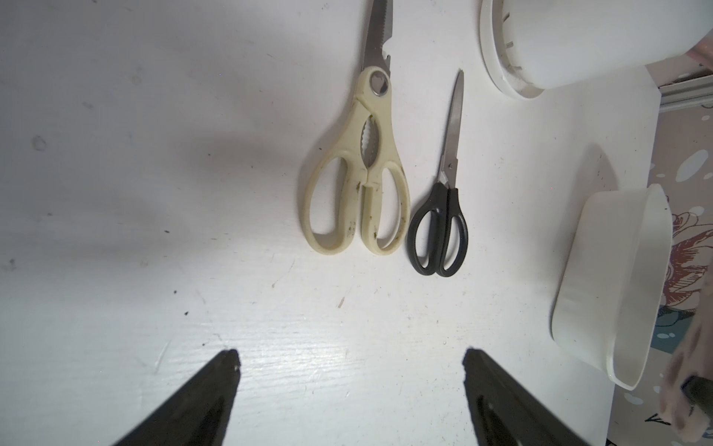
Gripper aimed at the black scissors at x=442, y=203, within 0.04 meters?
No.

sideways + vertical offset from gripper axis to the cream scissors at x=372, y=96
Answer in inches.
0.5 inches right; 3.2 inches up.

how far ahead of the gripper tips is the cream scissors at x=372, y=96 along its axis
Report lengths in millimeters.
122 millimeters.

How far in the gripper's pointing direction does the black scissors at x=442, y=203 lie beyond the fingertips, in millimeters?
131 millimeters.

